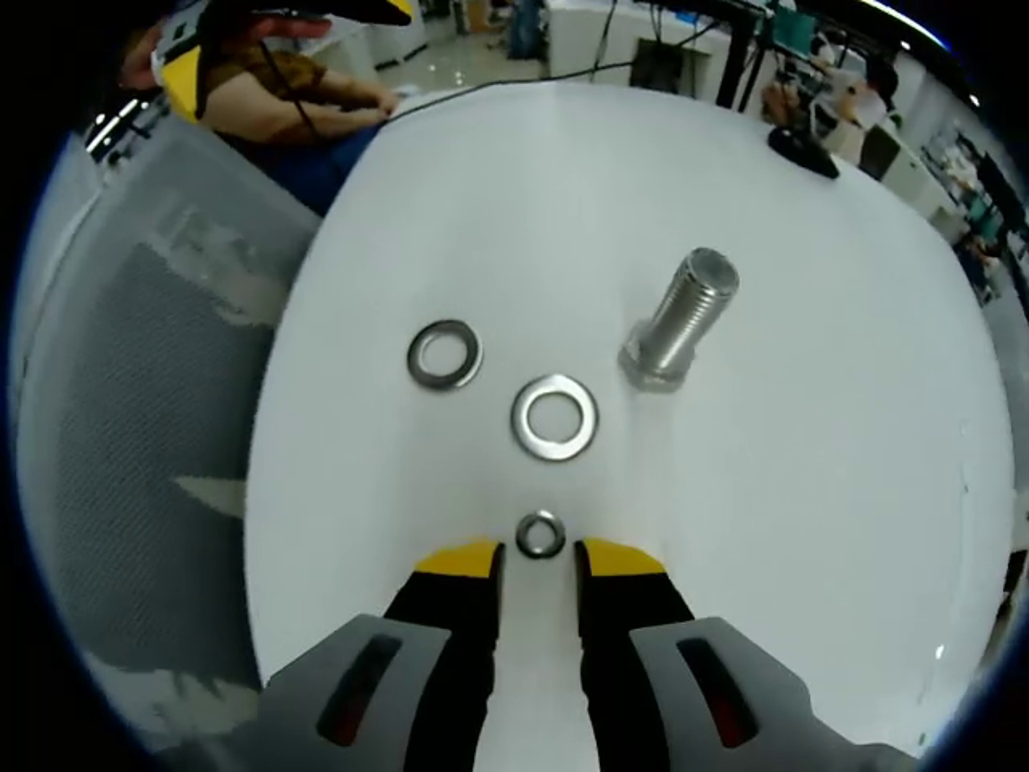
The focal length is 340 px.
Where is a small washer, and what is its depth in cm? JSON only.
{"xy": [552, 385], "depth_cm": 14.3}
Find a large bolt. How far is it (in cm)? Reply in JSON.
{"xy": [655, 357], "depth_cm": 12.6}
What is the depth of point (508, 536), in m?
0.123
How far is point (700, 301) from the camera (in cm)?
8.8
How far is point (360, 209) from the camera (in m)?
0.196
